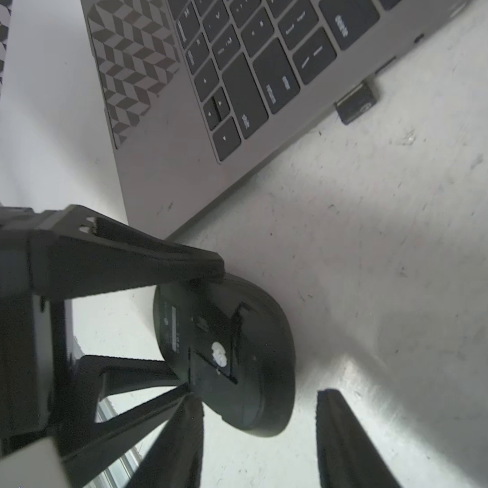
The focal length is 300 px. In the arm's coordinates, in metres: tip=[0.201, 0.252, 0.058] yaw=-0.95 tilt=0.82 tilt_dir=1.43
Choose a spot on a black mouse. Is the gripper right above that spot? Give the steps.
Black mouse: pixel (251, 346)
Where the gripper would land: (284, 364)
Error right in the picture ≈ -0.011 m
Error up in the picture ≈ 0.007 m
Picture right, in the arm's axes = (cos(yaw), sin(yaw)) = (cos(-0.95), sin(-0.95)) = (0.582, -0.813)
Picture up, in the arm's axes = (-sin(yaw), cos(yaw)) = (0.813, 0.582)
Move = error right × picture right + error up × picture up = -0.011 × (0.582, -0.813) + 0.007 × (0.813, 0.582) = (-0.001, 0.013) m
Goal = tip + move = (0.201, 0.252) + (-0.001, 0.013) = (0.200, 0.265) m
Length of the move = √((-0.001)² + 0.013²) = 0.013 m
Lined up (within 0.02 m)? 0.013 < 0.02, so yes
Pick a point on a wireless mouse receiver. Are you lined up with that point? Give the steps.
Wireless mouse receiver: pixel (359, 102)
Where the gripper would land: (284, 364)
Error right in the picture ≈ 0.031 m
Error up in the picture ≈ 0.097 m
Picture right, in the arm's axes = (cos(yaw), sin(yaw)) = (cos(-0.95), sin(-0.95)) = (0.582, -0.813)
Picture up, in the arm's axes = (-sin(yaw), cos(yaw)) = (0.813, 0.582)
Move = error right × picture right + error up × picture up = 0.031 × (0.582, -0.813) + 0.097 × (0.813, 0.582) = (0.097, 0.031) m
Goal = tip + move = (0.201, 0.252) + (0.097, 0.031) = (0.298, 0.283) m
Length of the move = √(0.097² + 0.031²) = 0.102 m
Lined up (within 0.02 m)? 0.102 ≥ 0.02, so no
